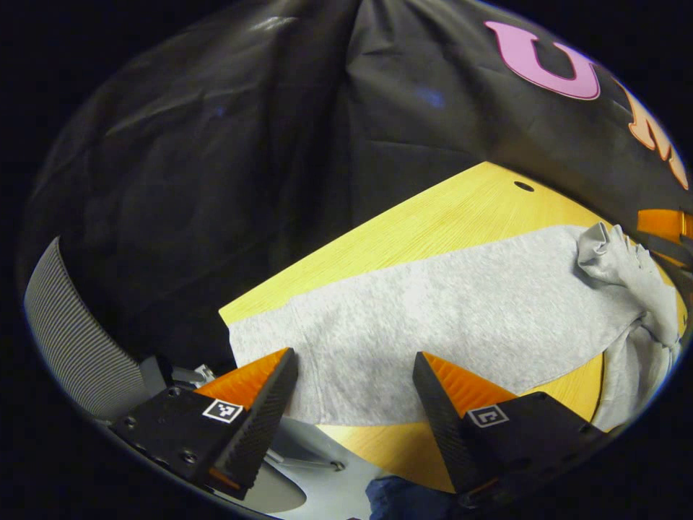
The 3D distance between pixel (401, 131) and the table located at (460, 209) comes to 407 millimetres.
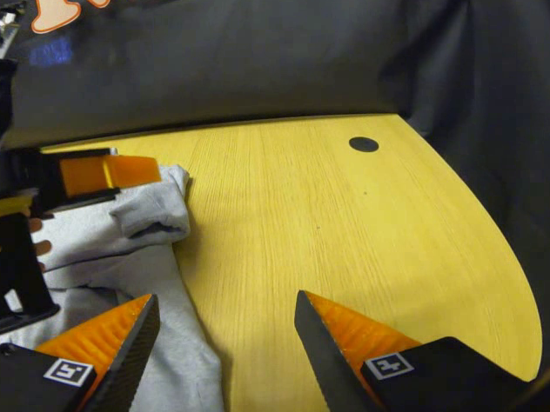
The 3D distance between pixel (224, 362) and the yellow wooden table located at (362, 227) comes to 240 millimetres.
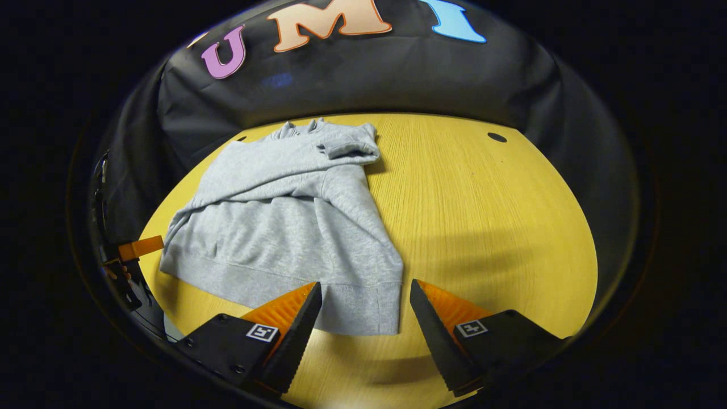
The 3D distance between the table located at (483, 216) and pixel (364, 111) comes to 501 millimetres.
